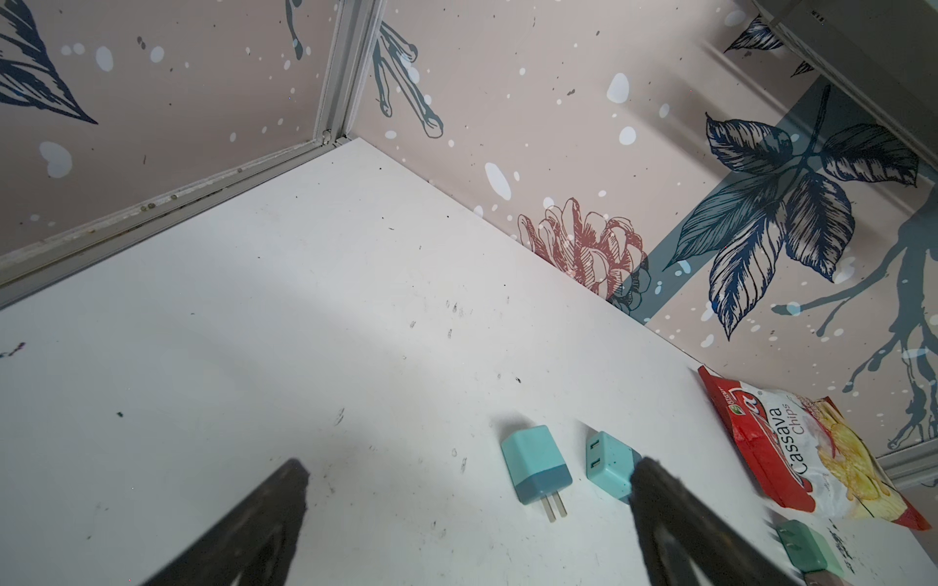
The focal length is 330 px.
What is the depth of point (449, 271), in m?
0.403
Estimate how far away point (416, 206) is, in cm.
46.2
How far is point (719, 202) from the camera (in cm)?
50.0
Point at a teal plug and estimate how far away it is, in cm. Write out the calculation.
Pixel: (539, 472)
Edge pixels: (513, 485), (565, 463)
Apparent size = √((565 - 513)² + (485 - 463)²) = 56 px
True size ≈ 4.4 cm
Distance from the camera = focal length × true size / apparent size = 330 × 4.4 / 56 = 25.9 cm
